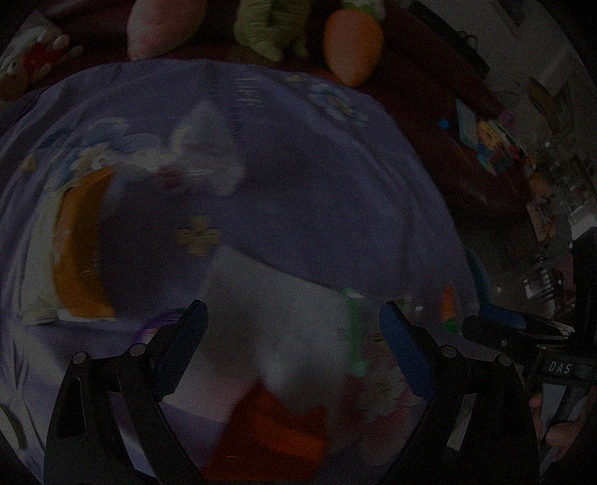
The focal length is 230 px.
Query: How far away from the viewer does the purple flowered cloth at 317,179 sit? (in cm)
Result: 26.0
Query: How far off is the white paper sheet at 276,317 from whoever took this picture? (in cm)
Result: 17.7
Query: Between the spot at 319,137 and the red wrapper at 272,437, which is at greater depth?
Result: spot at 319,137
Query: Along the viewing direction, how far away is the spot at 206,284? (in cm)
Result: 16.9
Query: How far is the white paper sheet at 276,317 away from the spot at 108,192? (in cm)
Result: 20.0
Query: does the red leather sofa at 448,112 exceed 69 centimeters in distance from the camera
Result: Yes.
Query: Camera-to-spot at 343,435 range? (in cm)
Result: 14.5
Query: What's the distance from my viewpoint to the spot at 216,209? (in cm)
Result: 20.0
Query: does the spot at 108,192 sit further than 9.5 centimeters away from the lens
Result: Yes.
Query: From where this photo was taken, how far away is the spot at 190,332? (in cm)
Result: 9.0
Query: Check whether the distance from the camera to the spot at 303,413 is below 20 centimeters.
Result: Yes.
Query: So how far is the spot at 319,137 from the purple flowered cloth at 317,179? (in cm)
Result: 8.7
